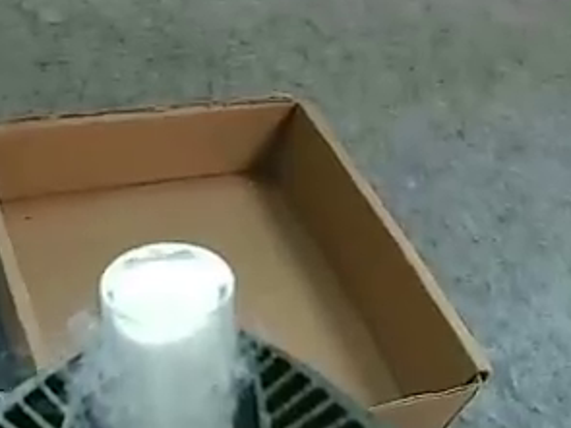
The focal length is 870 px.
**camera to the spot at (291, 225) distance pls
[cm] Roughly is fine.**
It's 37 centimeters away.

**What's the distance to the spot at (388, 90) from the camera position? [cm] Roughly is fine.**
Maybe 45 centimeters.

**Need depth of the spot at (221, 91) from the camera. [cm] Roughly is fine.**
Its depth is about 41 centimeters.

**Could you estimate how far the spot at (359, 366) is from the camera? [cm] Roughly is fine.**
The depth is 33 centimeters.

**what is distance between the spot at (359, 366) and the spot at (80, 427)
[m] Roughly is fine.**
Just about 0.22 meters.

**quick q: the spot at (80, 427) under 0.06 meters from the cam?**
No

